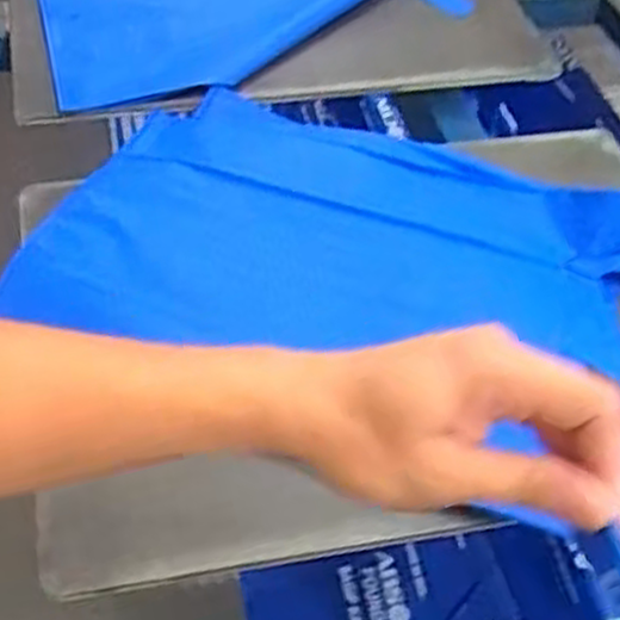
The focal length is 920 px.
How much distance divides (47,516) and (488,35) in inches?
32.20

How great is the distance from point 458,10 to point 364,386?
903 mm

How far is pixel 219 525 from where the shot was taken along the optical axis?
666mm

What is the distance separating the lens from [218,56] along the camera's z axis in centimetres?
99.9

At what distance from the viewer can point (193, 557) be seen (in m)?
0.645

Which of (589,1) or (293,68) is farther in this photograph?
(589,1)

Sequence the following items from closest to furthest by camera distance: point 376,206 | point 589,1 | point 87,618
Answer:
point 376,206
point 87,618
point 589,1

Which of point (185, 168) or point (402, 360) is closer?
point (402, 360)

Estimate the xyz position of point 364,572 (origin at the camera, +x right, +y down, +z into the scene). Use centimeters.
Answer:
(8.6, 42.5, 152.2)

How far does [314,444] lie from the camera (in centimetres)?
35.7

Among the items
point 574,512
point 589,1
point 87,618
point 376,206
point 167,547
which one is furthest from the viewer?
point 589,1

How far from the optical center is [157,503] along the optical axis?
2.150ft

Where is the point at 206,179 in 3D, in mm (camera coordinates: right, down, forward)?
(-100, -126, 885)

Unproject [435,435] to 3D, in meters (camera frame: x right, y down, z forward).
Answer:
(0.046, 0.046, 0.344)

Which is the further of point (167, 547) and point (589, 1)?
point (589, 1)

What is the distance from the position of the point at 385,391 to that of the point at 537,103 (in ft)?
4.409

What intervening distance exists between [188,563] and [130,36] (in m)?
0.631

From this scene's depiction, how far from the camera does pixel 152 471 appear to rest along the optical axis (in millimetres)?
650

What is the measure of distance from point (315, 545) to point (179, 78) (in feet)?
1.821

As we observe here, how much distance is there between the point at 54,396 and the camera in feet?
1.192

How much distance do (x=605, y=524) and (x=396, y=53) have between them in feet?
2.928

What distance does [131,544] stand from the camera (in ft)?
2.148

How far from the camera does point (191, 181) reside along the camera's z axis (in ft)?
2.903
